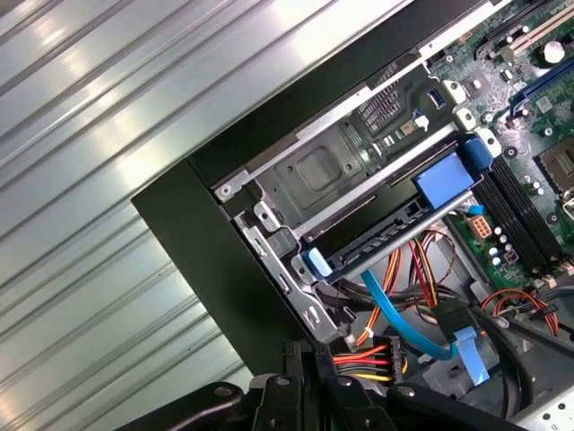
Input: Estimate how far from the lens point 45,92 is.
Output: 13.8 inches
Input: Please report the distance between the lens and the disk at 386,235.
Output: 8.0 inches
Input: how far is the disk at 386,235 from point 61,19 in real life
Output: 14.8 inches
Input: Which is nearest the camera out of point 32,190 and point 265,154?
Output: point 265,154
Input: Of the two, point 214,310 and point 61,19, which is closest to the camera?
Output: point 214,310
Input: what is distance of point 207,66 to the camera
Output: 13.8 inches
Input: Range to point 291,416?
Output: 3.4 inches
